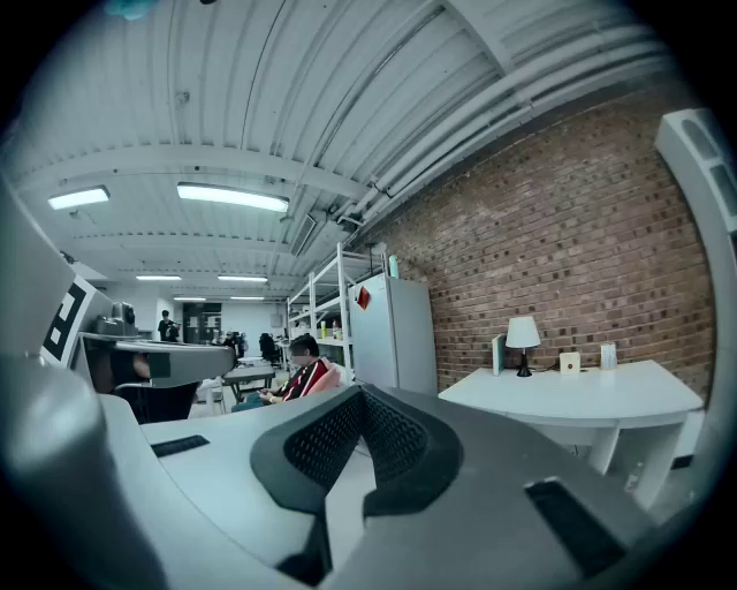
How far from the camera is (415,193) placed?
1.648 metres

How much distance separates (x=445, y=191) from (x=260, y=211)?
2.330 meters

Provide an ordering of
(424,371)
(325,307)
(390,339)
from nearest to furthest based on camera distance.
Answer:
1. (390,339)
2. (424,371)
3. (325,307)

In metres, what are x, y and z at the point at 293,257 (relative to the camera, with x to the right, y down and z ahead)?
(-1.575, -0.889, 3.502)

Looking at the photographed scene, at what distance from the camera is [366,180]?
1.835 meters

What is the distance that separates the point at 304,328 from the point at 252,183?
7.283 feet

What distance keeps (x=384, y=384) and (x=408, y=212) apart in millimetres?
1676

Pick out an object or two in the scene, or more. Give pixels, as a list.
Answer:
- desk (576, 398)

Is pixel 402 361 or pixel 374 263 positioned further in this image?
pixel 374 263

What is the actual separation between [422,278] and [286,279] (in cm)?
386.2

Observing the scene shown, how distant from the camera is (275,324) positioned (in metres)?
4.616

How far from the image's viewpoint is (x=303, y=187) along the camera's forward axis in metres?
1.797

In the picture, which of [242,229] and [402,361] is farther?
[242,229]

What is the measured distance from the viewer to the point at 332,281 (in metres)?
2.383

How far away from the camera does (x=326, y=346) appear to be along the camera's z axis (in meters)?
2.445

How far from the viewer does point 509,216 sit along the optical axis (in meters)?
0.951

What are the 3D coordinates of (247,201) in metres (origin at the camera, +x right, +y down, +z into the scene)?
(-1.203, -0.987, 1.410)

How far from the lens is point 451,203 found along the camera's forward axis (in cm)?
131.9
